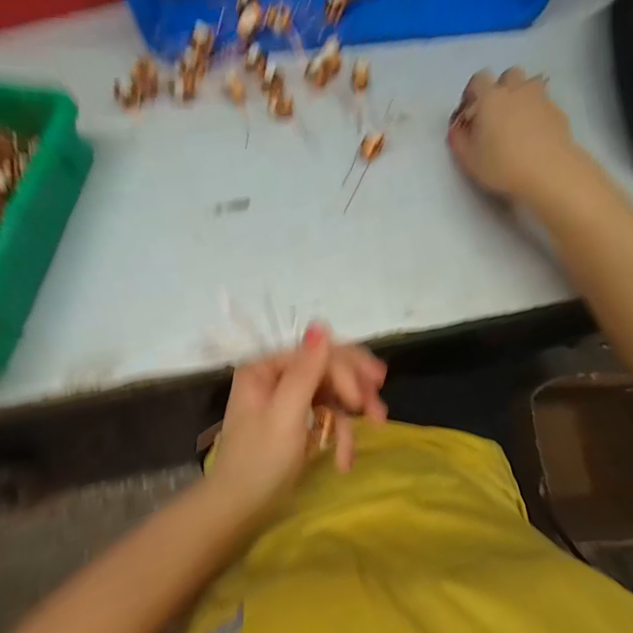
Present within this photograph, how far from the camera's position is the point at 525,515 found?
1.364ft

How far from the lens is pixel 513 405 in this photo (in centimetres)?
65.7

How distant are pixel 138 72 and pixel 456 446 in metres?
0.51

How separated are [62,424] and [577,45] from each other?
121.1 centimetres

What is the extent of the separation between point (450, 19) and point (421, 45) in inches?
5.03

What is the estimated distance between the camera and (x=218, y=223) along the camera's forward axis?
33.5cm

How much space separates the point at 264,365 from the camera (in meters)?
0.21

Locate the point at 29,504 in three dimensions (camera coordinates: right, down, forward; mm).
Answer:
(-710, 465, 880)

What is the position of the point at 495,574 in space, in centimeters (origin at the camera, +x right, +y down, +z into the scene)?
(10.6, 15.3, 21.1)

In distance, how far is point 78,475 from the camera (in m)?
0.93

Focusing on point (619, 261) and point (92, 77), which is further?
point (92, 77)

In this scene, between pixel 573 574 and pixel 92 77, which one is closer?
pixel 573 574

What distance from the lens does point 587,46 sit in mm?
363

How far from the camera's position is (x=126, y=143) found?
0.33m

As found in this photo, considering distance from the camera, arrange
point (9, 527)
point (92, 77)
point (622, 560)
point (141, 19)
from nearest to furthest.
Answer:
point (141, 19) < point (92, 77) < point (622, 560) < point (9, 527)

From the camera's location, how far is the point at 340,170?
1.164ft

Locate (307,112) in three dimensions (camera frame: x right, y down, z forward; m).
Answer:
(-0.009, -0.211, 0.368)

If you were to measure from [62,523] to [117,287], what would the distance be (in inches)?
37.84

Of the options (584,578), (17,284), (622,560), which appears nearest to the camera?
(584,578)

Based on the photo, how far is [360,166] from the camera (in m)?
0.34

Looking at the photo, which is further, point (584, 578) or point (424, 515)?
point (424, 515)

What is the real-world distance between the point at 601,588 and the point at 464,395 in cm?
39.7

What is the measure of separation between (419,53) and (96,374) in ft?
1.53
